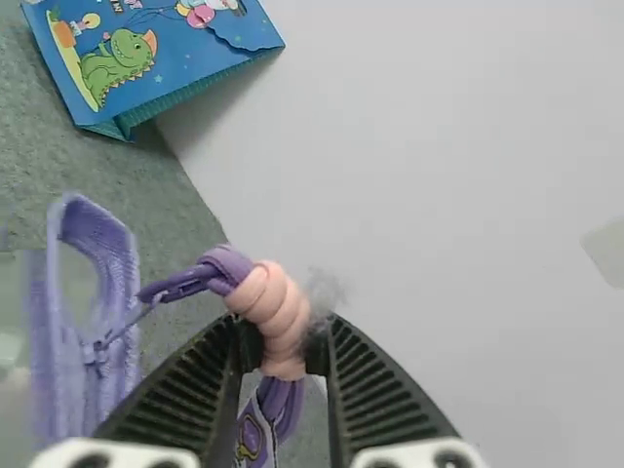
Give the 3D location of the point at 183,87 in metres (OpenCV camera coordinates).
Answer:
(-0.166, -0.177, 0.530)

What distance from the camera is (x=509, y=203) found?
0.458 meters

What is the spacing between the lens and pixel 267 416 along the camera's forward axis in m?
0.126

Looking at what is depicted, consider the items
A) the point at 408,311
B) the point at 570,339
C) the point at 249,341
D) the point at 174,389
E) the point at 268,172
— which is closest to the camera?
the point at 174,389

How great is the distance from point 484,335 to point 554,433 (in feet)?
0.378

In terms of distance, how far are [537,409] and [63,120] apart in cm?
60.4

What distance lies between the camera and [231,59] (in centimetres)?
54.1

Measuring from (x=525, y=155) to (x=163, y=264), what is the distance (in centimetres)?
39.6

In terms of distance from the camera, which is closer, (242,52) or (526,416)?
(526,416)

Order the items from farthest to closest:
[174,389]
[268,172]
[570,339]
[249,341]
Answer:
[268,172], [570,339], [249,341], [174,389]

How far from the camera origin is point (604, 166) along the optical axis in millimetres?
424

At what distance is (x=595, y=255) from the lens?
0.429 m

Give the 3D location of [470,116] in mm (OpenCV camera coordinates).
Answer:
(158, -126, 470)

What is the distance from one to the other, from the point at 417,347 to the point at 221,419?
0.443 m

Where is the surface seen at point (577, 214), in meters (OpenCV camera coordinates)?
(0.251, -0.019, 0.434)

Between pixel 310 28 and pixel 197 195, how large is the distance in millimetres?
264

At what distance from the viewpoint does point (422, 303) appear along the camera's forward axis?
0.499 metres

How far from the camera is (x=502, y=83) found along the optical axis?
45.6cm

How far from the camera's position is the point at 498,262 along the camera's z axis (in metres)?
0.464

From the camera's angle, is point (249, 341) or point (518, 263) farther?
point (518, 263)

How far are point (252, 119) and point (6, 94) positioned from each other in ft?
0.881

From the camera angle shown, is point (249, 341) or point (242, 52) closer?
point (249, 341)

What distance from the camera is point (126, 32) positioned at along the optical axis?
54.4 centimetres
